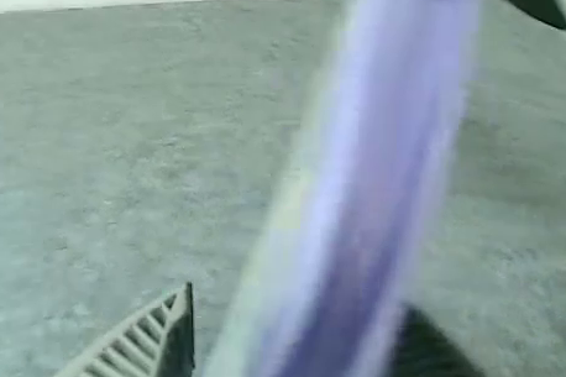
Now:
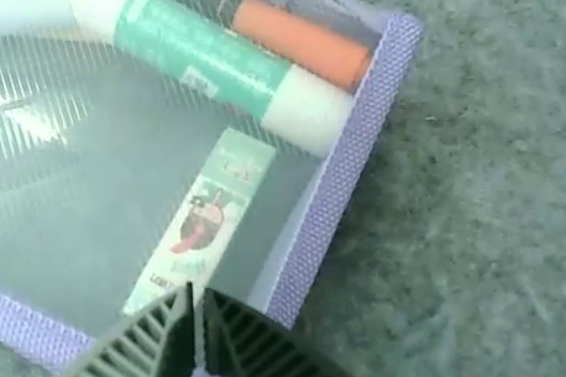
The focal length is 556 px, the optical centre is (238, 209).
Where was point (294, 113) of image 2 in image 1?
hidden
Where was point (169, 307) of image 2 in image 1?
on the gripper
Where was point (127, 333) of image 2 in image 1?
on the gripper
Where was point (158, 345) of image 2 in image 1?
on the gripper
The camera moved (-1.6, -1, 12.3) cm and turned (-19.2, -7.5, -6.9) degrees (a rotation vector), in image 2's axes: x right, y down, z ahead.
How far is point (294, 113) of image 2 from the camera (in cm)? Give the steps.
Same point in image 1: hidden, so can't triangulate
Depth: about 15.4 cm
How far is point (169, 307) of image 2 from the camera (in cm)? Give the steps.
Same point in image 1: it moves with the camera, so can't triangulate
Depth: about 12.3 cm
